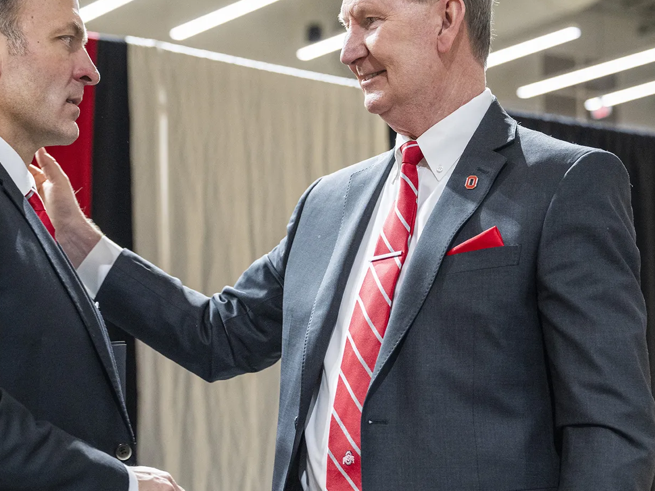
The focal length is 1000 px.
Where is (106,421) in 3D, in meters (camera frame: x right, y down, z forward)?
(-0.36, 0.28, 1.59)

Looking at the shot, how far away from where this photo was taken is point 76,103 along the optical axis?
1.81 metres

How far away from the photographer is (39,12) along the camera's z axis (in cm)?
173

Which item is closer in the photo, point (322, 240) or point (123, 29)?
point (322, 240)

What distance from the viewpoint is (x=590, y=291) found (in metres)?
1.67

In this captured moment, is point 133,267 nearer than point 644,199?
Yes

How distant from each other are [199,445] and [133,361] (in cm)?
42

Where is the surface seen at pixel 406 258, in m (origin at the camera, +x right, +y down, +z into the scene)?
(0.14, 0.02, 1.88)

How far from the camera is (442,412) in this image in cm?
172

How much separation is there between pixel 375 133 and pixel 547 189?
2546 millimetres

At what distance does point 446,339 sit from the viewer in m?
1.74

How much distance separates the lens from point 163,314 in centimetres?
225

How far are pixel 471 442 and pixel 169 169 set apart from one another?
2.29 metres

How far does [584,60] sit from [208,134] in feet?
36.1

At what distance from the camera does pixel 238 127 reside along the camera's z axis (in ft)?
12.9

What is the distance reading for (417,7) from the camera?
2.04m

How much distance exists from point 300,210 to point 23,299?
93 cm

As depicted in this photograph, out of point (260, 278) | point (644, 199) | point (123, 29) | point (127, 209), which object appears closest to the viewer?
point (260, 278)

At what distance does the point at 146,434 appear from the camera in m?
3.64

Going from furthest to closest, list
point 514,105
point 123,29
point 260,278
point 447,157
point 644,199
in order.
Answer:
1. point 514,105
2. point 123,29
3. point 644,199
4. point 260,278
5. point 447,157

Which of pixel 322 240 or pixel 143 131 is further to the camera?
pixel 143 131

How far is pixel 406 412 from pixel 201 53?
98.2 inches

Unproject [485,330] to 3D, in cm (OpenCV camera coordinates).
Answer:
(27, 14, 173)
